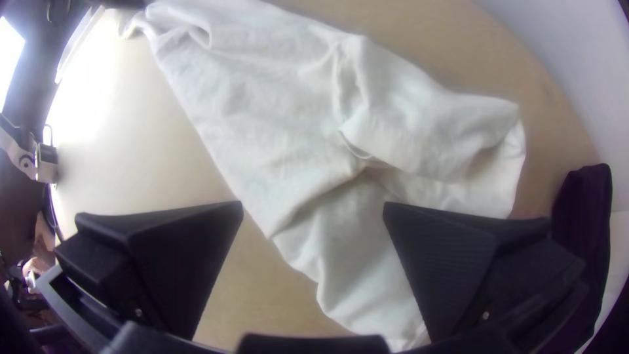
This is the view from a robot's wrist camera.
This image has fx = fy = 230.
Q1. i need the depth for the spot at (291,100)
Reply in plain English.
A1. 16.8 cm or so.

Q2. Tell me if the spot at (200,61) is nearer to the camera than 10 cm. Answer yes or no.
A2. No.

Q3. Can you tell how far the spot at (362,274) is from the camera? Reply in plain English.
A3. It's roughly 12.6 cm from the lens.

